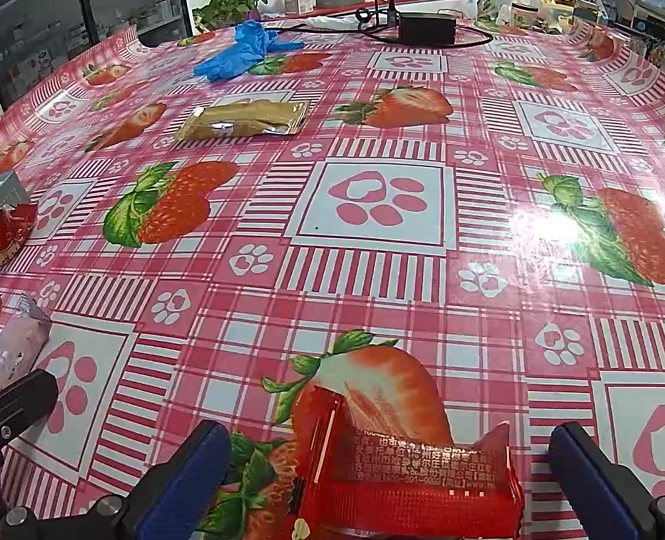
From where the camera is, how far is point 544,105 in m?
0.256

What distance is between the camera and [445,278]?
0.477ft

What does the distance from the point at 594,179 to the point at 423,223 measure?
119 mm

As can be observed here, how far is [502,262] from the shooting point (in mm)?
148

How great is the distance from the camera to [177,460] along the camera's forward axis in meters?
0.083

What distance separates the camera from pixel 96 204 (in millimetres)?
225

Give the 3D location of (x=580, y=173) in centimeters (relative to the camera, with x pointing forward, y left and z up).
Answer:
(18.9, -14.4, 6.2)

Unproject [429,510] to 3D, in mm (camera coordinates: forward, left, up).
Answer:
(70, -20, -53)

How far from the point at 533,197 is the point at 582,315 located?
0.075 m

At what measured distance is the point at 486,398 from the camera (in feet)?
0.362

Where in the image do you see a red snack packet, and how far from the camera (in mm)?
(404, 486), 74 mm

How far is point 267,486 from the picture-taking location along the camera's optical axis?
0.101 m

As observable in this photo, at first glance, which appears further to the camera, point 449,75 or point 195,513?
point 449,75

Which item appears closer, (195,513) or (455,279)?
(195,513)

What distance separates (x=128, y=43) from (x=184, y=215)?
0.634m

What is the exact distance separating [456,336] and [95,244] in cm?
19.8

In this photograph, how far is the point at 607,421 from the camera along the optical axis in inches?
3.77

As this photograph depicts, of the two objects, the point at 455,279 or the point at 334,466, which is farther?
the point at 455,279
